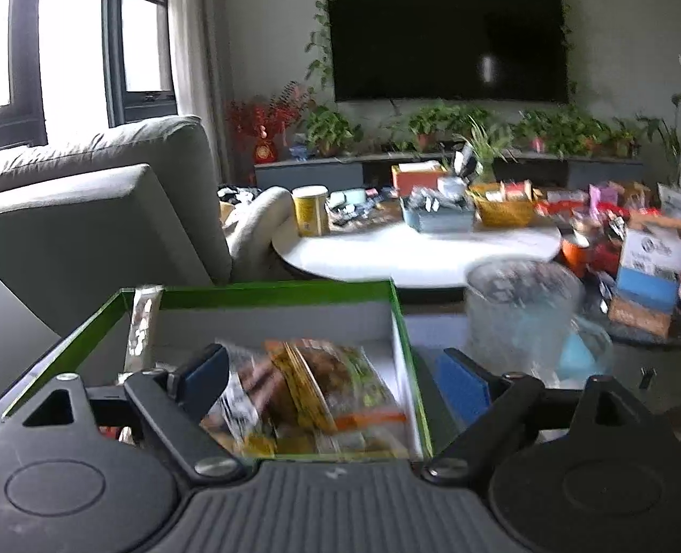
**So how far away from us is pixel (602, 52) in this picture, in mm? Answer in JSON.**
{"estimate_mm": 2026}

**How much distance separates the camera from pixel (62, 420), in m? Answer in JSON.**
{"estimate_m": 0.073}

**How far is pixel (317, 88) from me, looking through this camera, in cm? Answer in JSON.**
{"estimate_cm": 239.1}

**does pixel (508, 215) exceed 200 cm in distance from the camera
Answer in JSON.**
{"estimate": false}

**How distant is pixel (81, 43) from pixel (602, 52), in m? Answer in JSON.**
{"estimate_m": 3.214}

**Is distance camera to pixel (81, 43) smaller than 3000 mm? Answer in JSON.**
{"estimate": true}

